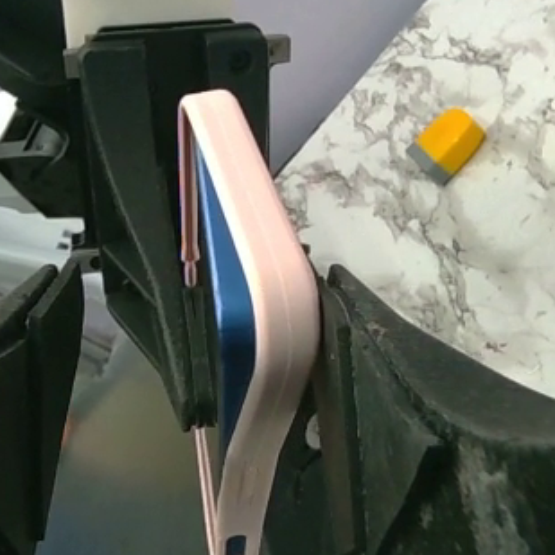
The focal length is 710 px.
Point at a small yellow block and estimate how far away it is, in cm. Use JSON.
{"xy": [449, 140], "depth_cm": 52.6}
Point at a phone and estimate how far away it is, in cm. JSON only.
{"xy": [266, 309], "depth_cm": 11.9}
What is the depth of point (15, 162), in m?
0.377
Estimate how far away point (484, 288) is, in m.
0.455
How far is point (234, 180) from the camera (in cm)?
13.6
